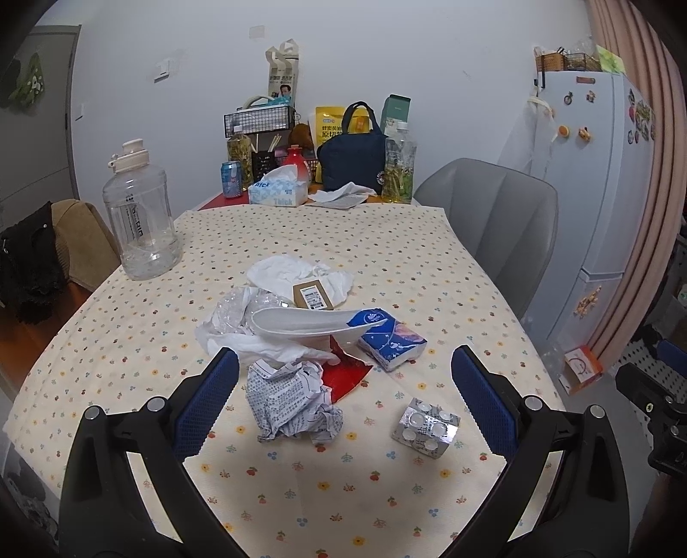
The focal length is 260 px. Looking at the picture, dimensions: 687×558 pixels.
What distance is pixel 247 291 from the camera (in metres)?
0.264

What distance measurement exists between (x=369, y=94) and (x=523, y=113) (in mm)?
761

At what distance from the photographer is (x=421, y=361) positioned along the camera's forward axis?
0.810 ft

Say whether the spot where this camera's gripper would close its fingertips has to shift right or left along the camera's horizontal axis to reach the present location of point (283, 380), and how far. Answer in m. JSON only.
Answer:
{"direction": "left", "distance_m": 0.041}

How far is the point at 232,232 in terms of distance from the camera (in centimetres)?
50.9

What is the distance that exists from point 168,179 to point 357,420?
4.300 feet

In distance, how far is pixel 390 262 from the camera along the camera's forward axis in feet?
1.360

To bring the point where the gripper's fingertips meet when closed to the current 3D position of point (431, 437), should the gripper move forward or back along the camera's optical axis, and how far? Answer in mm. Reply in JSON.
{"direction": "forward", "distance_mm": 21}

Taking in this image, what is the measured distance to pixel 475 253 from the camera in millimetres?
728

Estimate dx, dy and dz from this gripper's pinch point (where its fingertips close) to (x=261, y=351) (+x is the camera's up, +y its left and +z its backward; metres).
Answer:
(-0.020, 0.059, -0.048)

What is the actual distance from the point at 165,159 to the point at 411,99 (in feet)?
3.744

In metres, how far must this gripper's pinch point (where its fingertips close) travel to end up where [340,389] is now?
0.103

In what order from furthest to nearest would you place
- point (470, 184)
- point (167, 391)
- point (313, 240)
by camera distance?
point (470, 184) → point (313, 240) → point (167, 391)

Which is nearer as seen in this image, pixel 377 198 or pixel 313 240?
pixel 313 240

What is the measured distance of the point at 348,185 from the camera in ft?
2.357

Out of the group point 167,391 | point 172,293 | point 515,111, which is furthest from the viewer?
point 515,111

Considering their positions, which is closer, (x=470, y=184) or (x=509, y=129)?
(x=470, y=184)

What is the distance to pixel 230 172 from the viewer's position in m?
0.704

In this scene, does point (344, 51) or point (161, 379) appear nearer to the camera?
point (161, 379)

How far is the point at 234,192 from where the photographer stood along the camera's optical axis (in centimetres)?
74.1

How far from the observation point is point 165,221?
0.363m

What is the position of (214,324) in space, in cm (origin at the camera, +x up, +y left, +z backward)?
(-5.0, 13.1, -24.2)

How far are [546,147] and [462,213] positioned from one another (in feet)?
2.159

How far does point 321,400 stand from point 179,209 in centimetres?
128.4

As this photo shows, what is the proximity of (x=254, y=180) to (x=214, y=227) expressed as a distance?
0.426m

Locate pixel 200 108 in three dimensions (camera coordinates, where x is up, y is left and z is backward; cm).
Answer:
(73.0, 62.4, -86.2)

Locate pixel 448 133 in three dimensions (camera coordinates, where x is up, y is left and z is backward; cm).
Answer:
(61.8, -45.9, -97.1)
